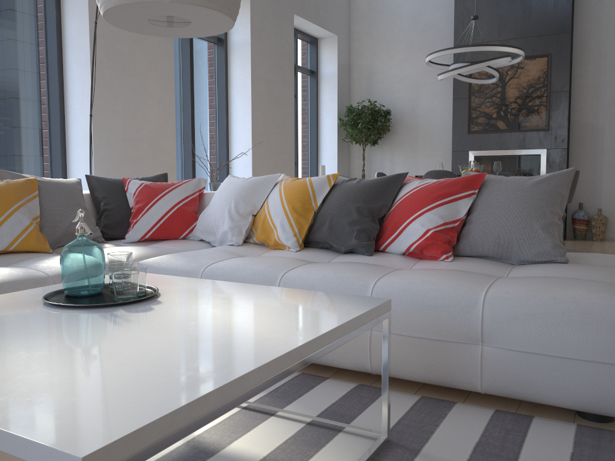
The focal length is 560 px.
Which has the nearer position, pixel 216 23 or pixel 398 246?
pixel 216 23

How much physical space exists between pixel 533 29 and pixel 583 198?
7.66ft

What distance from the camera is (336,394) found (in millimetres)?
2057

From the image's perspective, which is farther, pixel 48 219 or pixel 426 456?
pixel 48 219

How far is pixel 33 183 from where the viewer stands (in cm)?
307

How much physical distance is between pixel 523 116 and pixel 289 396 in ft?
21.3

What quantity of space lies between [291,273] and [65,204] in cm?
156

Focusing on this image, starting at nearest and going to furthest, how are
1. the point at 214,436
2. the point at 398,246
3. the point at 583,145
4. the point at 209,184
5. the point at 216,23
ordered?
1. the point at 214,436
2. the point at 216,23
3. the point at 398,246
4. the point at 209,184
5. the point at 583,145

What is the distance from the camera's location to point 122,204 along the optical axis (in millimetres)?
3528

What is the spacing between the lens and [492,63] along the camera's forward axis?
552 centimetres

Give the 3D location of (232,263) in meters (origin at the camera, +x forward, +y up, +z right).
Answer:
(2.54, -0.15, -0.34)

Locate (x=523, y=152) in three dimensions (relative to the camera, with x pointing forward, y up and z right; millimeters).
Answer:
(7454, 1047, 2889)

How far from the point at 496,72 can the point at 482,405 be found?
4.55 metres

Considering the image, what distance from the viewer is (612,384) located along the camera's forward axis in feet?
5.63

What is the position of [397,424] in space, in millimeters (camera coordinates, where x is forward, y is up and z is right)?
(1806, -624, 291)

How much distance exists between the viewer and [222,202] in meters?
3.23

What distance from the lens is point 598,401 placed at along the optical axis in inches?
68.8

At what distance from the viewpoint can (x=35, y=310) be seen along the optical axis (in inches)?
60.2

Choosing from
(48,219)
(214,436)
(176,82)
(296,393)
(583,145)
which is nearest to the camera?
(214,436)

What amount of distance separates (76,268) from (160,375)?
0.80m

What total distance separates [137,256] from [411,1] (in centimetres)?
704

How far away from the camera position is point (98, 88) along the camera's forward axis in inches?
186

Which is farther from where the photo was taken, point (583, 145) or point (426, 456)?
point (583, 145)
